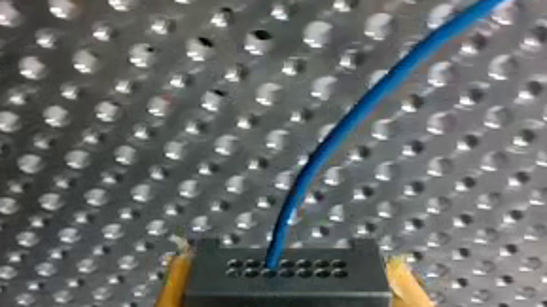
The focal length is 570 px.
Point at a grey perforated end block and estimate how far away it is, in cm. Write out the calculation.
Position in the image: (322, 296)
Endpoints: (186, 288), (388, 288)
Apparent size = 388 − 186 = 202 px
True size ≈ 3.9 cm
Depth = focal length × true size ÷ apparent size = 570 × 3.9 ÷ 202 = 11.0 cm
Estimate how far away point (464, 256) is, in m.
0.253
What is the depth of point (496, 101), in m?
0.202
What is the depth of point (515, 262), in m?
0.254
